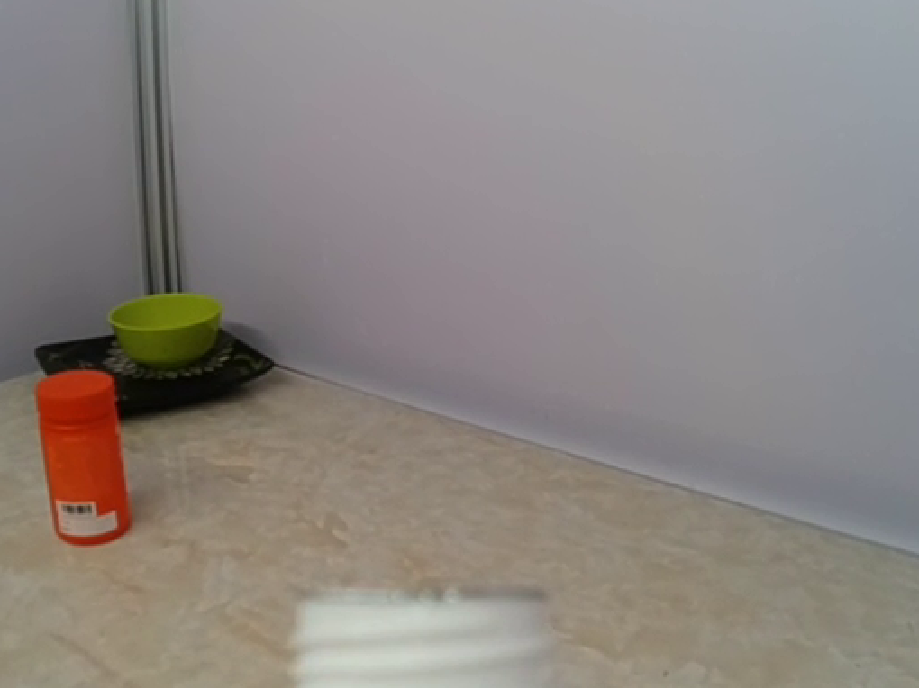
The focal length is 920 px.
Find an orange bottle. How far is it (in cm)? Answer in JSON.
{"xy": [74, 398], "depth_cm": 55.4}
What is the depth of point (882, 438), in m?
0.608
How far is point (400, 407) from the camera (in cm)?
82.7
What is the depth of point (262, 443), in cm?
75.0
